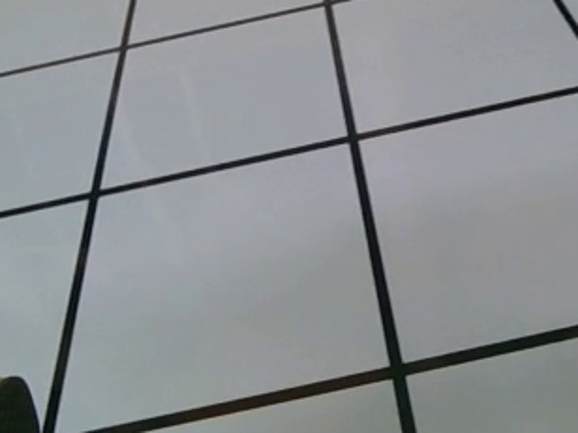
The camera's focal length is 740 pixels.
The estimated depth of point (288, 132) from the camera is 29.1 cm.
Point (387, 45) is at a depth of 31.4 cm.
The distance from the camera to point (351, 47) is 32.0 cm.
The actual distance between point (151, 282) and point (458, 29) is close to 16.7 cm.
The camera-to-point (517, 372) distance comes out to 20.0 cm.
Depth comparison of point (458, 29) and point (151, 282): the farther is point (458, 29).
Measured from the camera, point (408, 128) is 27.6 cm away.
